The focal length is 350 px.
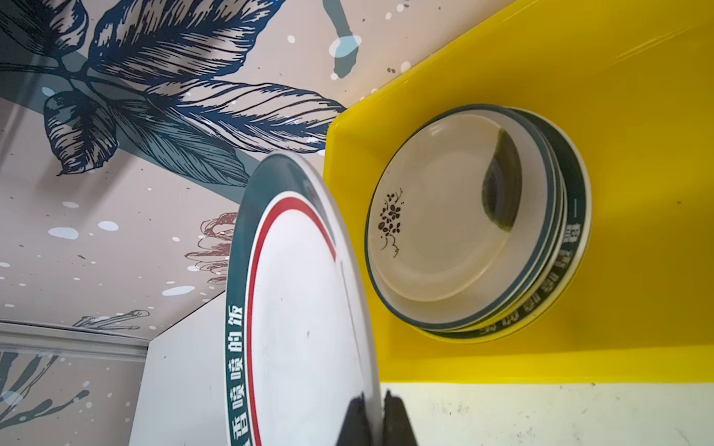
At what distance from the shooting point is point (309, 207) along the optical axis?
0.143m

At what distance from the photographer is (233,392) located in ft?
0.726

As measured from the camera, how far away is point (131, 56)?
12.30 inches

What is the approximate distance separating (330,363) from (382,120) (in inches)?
10.38

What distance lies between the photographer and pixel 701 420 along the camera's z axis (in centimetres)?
18.8

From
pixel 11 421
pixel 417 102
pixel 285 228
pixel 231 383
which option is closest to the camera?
pixel 285 228

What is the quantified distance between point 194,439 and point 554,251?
573 millimetres

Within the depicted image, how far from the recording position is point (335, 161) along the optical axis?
0.356 meters

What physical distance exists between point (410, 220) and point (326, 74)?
15.7 cm

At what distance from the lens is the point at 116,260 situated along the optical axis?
0.569 metres

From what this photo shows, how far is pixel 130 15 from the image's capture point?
286 millimetres

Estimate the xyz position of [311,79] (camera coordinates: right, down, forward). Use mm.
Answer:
(-44, -132, 342)

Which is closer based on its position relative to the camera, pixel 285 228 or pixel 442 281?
pixel 285 228

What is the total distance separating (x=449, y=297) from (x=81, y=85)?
0.371 metres

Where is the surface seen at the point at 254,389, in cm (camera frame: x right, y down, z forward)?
(-6.0, 9.2, 21.1)

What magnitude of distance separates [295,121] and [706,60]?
1.142ft

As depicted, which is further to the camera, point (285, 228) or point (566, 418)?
point (566, 418)

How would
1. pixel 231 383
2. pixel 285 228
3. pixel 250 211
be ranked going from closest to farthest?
pixel 285 228
pixel 250 211
pixel 231 383

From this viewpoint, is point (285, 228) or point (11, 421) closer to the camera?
point (285, 228)

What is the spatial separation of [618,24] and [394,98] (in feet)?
0.590

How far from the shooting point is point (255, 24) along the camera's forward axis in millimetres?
296

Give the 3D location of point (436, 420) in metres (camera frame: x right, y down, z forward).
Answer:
(0.068, 0.157, 0.295)

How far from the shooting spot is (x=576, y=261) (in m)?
0.225
